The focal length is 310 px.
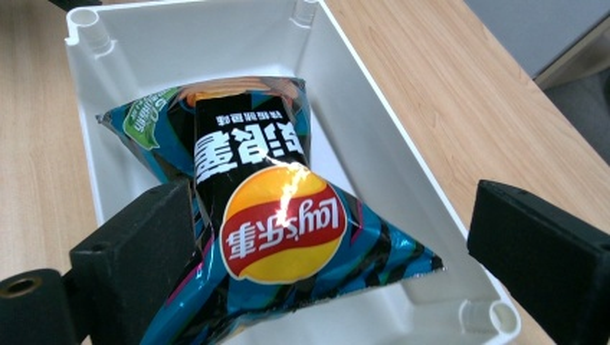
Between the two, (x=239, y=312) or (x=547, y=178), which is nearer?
(x=239, y=312)

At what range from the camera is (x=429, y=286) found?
0.225m

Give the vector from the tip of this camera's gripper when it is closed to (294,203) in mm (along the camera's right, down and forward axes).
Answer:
(-13, 7, 27)

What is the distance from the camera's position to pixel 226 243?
13.1cm

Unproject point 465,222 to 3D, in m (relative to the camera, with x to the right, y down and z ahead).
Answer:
(0.151, 0.047, 0.292)

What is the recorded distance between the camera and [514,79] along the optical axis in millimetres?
400

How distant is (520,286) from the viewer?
7.7 cm

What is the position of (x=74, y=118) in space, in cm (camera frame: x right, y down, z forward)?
(-19.6, -4.6, 26.4)

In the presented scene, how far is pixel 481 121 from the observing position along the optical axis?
353mm

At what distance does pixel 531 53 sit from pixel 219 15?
139.0 centimetres

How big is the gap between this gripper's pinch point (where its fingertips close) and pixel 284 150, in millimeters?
46

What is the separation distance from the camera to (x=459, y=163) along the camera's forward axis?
0.321 metres

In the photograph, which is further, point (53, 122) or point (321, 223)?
point (53, 122)

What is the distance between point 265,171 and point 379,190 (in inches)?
5.39

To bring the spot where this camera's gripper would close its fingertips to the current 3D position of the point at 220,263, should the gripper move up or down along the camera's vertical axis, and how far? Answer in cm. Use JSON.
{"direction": "down", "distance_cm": 3.2}

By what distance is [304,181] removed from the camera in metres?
0.144

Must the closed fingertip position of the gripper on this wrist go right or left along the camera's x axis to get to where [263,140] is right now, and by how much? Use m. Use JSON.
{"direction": "left", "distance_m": 0.028}

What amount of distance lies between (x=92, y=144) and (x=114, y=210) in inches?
2.11

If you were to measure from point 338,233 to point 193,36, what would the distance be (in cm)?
21.2

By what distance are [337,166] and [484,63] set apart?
26.5 cm

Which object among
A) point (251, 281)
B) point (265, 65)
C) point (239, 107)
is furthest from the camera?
point (265, 65)

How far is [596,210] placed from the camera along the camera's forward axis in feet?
1.077

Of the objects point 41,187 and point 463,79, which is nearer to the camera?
point 41,187

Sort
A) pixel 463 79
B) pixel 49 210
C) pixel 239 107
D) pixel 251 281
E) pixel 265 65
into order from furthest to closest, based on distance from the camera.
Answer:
pixel 463 79 > pixel 265 65 > pixel 49 210 > pixel 239 107 > pixel 251 281

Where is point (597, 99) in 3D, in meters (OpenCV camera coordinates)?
(1.335, -0.329, 1.416)

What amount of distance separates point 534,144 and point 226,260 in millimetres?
376

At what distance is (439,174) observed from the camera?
31.1 cm
